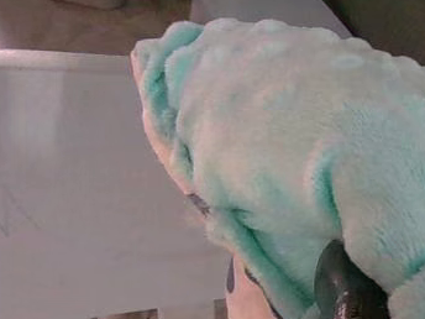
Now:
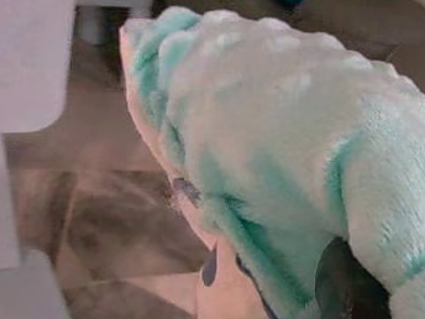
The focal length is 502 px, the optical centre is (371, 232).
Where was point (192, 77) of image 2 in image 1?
moved
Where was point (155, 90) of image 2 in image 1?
moved
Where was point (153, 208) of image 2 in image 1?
hidden
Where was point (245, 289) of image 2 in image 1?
moved
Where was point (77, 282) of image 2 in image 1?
out of view
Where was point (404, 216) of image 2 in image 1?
moved
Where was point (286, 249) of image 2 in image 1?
moved
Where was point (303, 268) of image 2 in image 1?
moved
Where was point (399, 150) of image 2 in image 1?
moved
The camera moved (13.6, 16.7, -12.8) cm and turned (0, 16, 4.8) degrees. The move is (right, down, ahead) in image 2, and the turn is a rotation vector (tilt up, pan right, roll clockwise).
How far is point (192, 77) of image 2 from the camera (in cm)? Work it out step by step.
Match in image 1: it moved, so can't triangulate
Estimated depth ≈ 12.5 cm
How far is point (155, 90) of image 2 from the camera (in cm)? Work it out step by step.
Match in image 1: it moved, so can't triangulate
Estimated depth ≈ 13.3 cm
